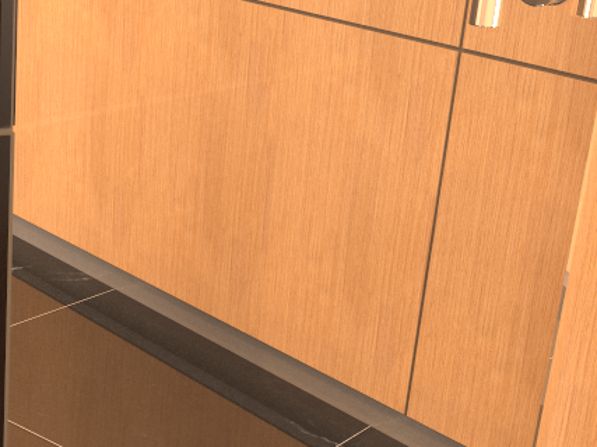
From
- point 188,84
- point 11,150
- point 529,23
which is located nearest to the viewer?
point 529,23

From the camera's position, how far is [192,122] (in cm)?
132

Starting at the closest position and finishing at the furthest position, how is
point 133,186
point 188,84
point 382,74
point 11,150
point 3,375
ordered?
point 382,74 < point 188,84 < point 133,186 < point 11,150 < point 3,375

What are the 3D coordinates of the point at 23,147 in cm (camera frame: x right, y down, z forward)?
(-35, -10, 157)

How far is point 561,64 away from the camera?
3.26 ft

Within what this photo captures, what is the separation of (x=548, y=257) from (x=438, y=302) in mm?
126

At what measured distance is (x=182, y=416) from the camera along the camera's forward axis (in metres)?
1.41

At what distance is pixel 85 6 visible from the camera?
143cm

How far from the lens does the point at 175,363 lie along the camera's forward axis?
4.62 ft

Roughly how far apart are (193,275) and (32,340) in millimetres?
368

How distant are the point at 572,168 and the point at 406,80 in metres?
0.18

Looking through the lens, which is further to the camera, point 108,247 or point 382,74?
point 108,247

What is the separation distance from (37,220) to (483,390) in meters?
0.70

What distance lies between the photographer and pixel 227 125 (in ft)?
4.21

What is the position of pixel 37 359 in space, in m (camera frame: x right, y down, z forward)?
(-0.35, 0.18, 1.62)

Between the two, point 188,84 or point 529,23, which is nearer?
point 529,23

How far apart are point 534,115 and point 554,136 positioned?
24 millimetres

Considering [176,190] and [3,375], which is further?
[3,375]

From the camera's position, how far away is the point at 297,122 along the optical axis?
1.21 m

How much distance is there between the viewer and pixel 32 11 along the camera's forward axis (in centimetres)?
150

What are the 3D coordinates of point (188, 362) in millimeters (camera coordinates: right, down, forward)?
(-125, 157, 1390)

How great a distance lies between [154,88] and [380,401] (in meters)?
0.43

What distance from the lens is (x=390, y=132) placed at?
44.5 inches
